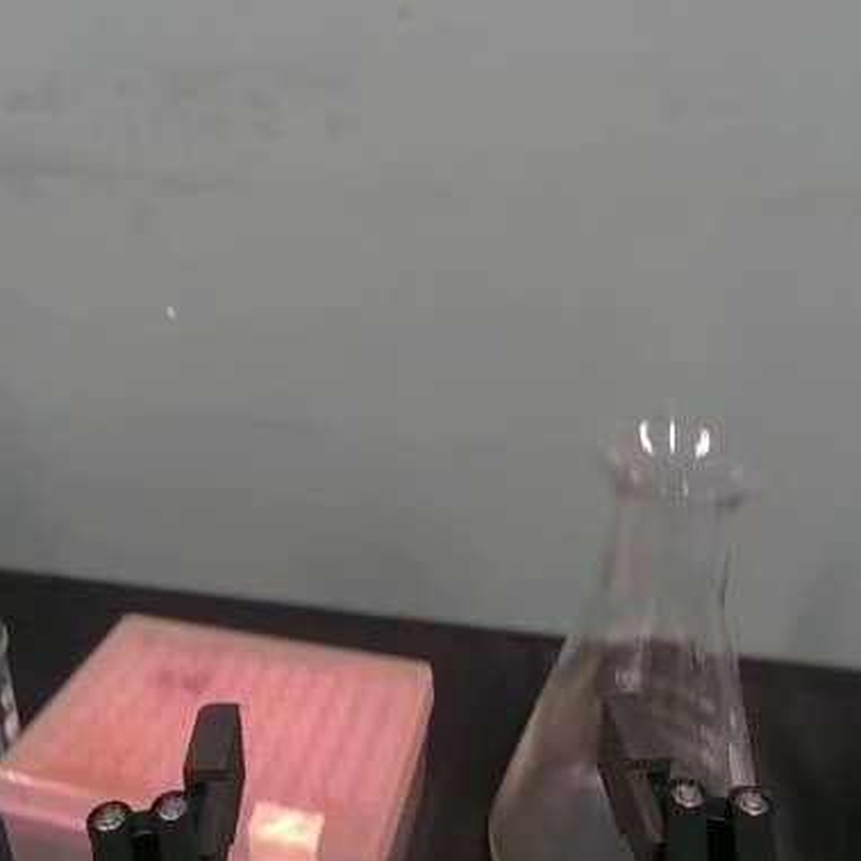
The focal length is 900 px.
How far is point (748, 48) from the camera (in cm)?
52.6
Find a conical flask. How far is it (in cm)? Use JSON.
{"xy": [650, 648], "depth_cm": 23.8}
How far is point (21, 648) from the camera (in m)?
0.40
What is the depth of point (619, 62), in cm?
54.3
